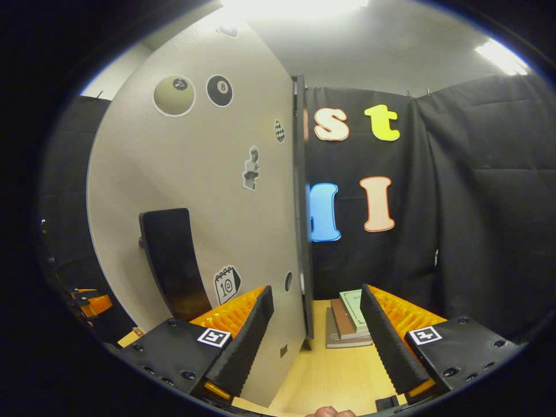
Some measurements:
How far does the point at <398, 310> lie from the point of view of this shot? Measure in cm.
8.1
Quick check: how far is the point at <321, 353> from the point at <228, 263>? Measure in cm.
53.0
What's the distance from my viewpoint to the point at <330, 244>? Measure in cm.
83.3
what depth is the point at <321, 353> at
Measure in cm.
40.2
